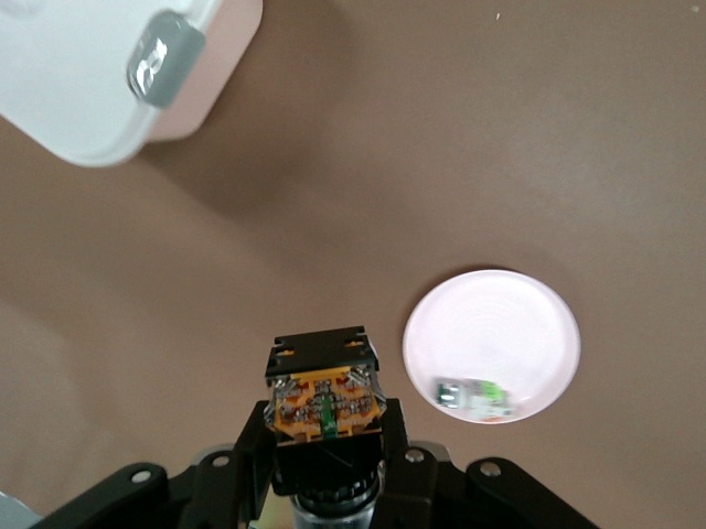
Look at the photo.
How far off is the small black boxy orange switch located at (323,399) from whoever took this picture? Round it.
14 centimetres.
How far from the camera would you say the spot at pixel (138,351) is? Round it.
56 centimetres.
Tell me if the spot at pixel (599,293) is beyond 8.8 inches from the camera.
Yes.
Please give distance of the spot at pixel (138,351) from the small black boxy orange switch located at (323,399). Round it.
51 centimetres.
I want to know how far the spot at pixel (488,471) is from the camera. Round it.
11 centimetres.
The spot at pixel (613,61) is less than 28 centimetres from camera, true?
No.
